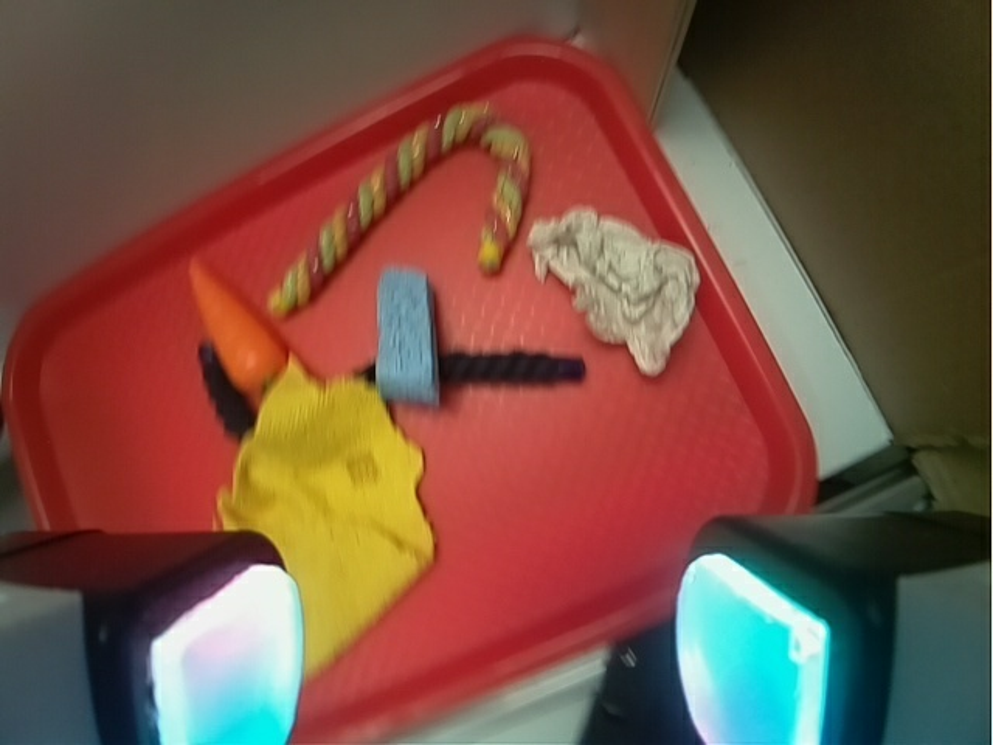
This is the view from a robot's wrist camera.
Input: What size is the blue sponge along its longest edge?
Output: Estimated 2.7 inches.
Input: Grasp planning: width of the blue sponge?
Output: Around 1.1 inches, I'd say.
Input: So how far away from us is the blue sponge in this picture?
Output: 9.5 inches.
